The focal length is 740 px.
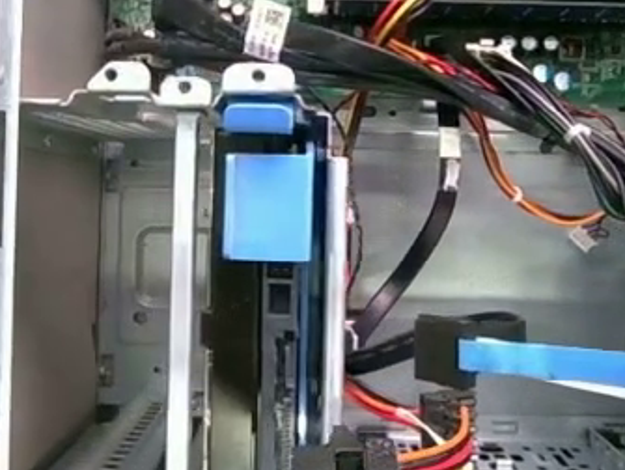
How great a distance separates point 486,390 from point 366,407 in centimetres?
12.5

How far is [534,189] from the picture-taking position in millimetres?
335

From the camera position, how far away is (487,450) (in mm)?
325

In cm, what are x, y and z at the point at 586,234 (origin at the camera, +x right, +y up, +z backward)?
(12.3, 0.1, -33.4)

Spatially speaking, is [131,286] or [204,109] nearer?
[204,109]

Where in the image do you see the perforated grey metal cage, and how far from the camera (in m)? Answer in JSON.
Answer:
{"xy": [133, 459], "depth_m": 0.253}

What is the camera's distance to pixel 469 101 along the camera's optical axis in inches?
10.28

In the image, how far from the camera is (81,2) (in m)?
0.276

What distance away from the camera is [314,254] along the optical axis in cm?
19.1

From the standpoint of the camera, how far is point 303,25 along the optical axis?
245mm

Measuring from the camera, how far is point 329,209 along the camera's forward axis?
19.2 cm

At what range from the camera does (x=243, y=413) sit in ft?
0.616

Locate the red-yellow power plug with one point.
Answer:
(437,429)

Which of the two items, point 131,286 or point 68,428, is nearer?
point 68,428

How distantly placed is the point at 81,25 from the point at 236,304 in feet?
0.495

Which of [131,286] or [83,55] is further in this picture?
[131,286]

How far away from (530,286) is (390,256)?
0.065 metres

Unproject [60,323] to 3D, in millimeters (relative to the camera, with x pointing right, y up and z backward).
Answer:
(-93, -32, -274)

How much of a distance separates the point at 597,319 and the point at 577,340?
1.3 cm
